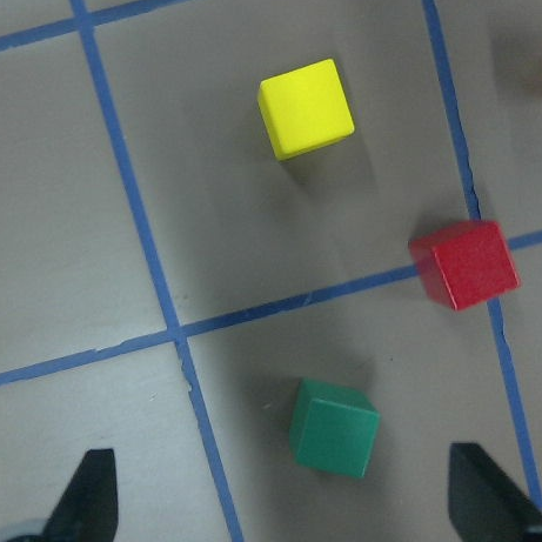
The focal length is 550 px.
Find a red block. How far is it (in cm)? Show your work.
Position in the image: (463, 260)
Opposite edges: (422, 281), (507, 247)
Size in pixels = √((507 - 422)² + (281 - 247)²) = 92 px
True size ≈ 6.2 cm
Depth = focal length · true size / size in pixels = 550 · 6.2 / 92 = 37.1 cm
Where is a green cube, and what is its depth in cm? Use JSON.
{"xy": [335, 421], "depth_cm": 36.8}
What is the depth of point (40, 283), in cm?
40.6
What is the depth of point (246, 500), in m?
0.426
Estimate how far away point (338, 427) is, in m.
0.368
